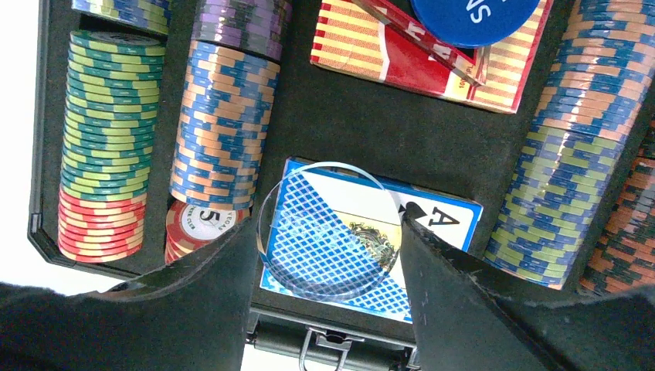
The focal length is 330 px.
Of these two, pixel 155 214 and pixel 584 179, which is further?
pixel 155 214

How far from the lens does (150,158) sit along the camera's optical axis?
15.5cm

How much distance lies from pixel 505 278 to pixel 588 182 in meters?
0.090

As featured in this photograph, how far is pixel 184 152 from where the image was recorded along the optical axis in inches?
5.52

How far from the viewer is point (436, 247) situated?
10.4cm

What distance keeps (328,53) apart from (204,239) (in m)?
0.101

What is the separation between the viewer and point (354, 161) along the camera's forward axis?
0.154m

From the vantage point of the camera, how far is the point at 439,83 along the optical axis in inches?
5.41

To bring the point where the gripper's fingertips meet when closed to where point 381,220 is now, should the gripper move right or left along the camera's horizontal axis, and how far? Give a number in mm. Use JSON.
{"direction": "right", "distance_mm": 23}

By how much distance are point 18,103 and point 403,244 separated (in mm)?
240

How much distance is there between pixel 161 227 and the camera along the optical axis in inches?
6.47

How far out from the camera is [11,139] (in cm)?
20.5

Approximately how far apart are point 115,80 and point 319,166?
92 millimetres

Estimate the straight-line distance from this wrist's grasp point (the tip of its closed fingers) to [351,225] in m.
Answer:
0.010

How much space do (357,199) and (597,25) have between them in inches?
4.64

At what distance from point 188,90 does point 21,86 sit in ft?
0.472

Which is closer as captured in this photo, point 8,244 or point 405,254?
point 405,254

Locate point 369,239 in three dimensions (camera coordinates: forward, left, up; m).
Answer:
(0.151, -0.018, -0.024)

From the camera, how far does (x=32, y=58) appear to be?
0.639 feet

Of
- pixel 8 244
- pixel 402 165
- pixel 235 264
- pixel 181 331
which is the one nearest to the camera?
pixel 181 331

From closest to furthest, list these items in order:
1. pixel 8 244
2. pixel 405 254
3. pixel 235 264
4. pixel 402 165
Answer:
pixel 235 264
pixel 405 254
pixel 402 165
pixel 8 244

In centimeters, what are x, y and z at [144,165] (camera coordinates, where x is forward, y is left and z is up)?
(15.4, 8.6, 1.0)

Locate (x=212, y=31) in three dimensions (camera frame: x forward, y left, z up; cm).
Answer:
(12.9, 4.6, 6.1)

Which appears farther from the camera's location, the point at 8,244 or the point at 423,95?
the point at 8,244

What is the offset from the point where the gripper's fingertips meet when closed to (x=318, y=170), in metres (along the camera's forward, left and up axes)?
(-0.002, 0.005, 0.024)

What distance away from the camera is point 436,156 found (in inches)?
5.99

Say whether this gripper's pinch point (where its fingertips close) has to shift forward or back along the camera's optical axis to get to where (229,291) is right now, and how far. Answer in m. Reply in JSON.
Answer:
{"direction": "back", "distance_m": 0.050}
